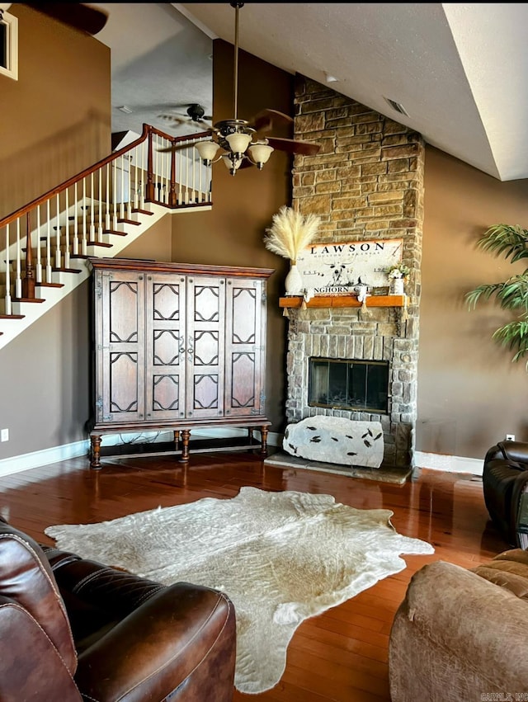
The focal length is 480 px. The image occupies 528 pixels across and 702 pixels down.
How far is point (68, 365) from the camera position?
206 inches

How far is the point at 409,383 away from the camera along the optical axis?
16.3 feet

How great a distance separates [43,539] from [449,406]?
3.86m

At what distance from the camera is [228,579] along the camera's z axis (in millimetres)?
2684

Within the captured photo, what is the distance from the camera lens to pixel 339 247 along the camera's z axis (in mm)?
5332

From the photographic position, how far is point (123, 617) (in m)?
1.52

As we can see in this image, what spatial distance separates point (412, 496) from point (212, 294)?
2.86m

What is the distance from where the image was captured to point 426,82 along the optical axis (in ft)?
10.5

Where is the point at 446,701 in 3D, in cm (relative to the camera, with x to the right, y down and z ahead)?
(53, 101, 140)

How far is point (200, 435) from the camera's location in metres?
6.18

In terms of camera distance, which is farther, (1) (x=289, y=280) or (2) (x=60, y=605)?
(1) (x=289, y=280)

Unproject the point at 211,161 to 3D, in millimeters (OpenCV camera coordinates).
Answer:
(-444, -1609, 4102)

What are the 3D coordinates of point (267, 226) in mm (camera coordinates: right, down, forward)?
(45, -1518, 5895)

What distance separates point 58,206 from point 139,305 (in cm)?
142

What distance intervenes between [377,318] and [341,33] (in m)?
2.72

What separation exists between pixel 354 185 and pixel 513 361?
2449mm

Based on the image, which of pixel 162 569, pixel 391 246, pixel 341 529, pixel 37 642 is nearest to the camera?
pixel 37 642

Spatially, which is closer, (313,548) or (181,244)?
(313,548)

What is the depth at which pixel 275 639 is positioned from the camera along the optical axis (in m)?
2.19

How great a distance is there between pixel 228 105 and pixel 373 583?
5.57m

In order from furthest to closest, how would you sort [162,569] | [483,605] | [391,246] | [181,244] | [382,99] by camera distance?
1. [181,244]
2. [391,246]
3. [382,99]
4. [162,569]
5. [483,605]

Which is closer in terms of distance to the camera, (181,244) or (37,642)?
(37,642)

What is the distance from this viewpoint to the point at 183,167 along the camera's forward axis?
29.8 ft
